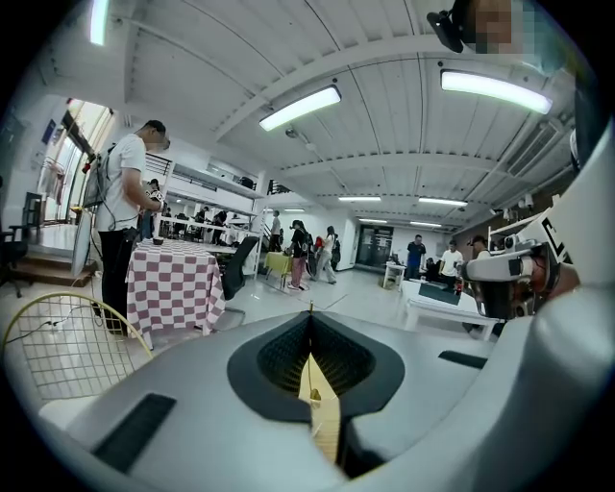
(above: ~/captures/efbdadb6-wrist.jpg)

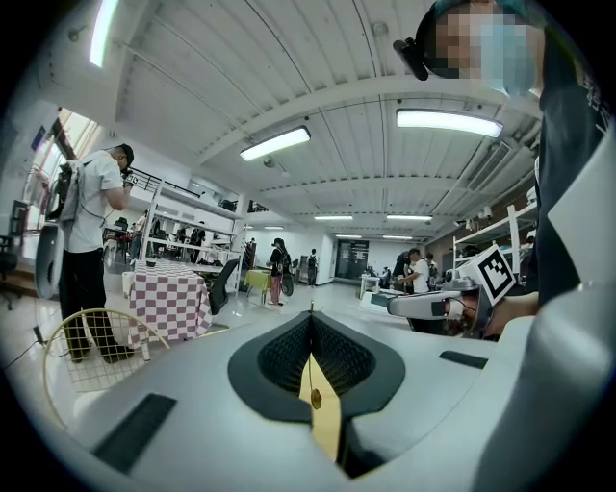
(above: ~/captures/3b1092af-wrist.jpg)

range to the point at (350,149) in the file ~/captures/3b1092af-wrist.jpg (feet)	7.1
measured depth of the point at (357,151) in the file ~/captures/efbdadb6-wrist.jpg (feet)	8.3
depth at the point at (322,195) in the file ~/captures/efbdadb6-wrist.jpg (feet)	17.0
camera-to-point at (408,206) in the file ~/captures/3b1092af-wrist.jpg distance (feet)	11.9
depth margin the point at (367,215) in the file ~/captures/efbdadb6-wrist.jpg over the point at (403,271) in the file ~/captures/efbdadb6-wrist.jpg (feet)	4.2
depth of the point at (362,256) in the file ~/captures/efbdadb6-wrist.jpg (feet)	18.3
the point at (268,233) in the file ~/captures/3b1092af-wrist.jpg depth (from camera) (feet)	19.8
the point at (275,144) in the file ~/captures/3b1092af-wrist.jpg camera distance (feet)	5.8
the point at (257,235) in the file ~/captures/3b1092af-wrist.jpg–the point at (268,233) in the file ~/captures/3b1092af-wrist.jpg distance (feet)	1.8
